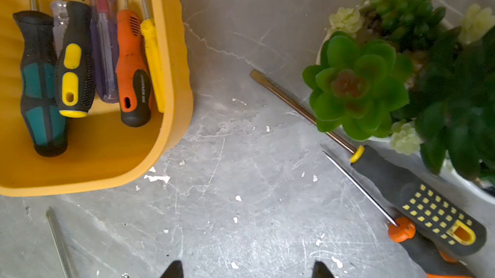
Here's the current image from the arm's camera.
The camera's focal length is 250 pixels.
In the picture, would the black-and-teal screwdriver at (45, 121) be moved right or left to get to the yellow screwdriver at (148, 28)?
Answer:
right
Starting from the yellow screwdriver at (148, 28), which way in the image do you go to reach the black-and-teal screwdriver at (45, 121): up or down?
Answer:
down
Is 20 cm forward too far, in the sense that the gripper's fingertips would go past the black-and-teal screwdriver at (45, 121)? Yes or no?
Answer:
yes
